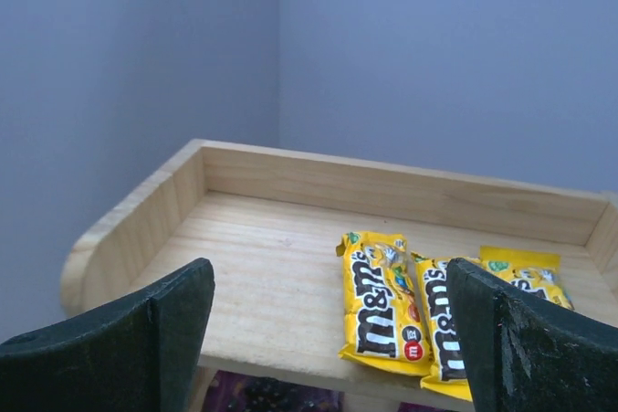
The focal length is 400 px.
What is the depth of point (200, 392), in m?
0.410
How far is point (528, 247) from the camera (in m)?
0.362
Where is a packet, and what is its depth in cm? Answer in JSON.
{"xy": [387, 344], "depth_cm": 23.7}
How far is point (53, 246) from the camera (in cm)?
52.9
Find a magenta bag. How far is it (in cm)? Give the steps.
Position in the image: (255, 406)
Edge pixels: (204, 404), (341, 404)
Size in the image = 341 − 204 = 137 px
True size ≈ 13.3 cm
Depth = focal length × true size / size in the image = 400 × 13.3 / 137 = 38.8 cm
